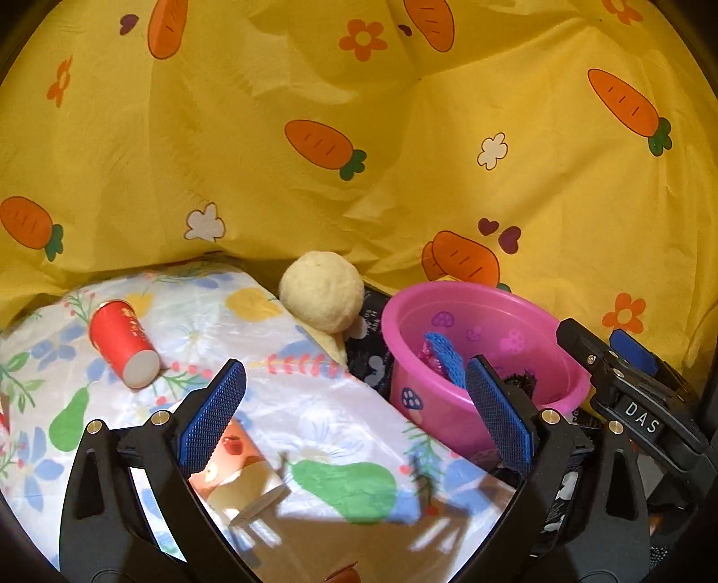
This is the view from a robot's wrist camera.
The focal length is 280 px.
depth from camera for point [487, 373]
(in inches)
around 3.6 inches
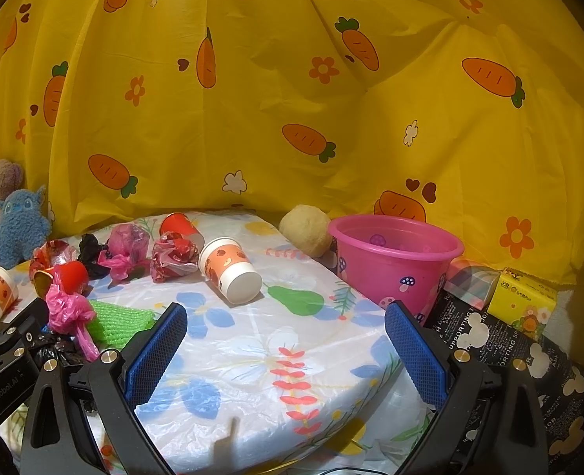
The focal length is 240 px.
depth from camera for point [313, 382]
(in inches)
around 7.9 inches
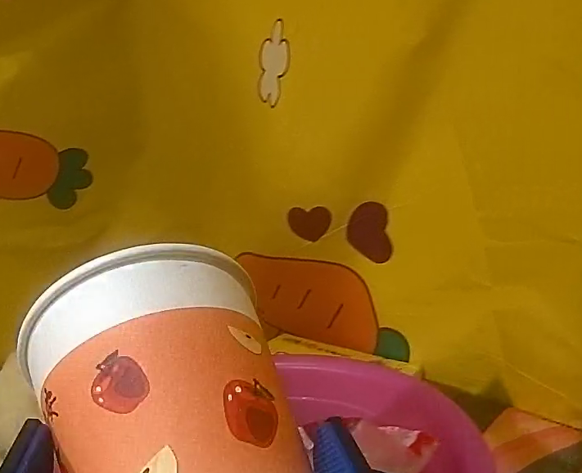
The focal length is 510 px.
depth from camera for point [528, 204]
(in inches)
around 12.2 inches
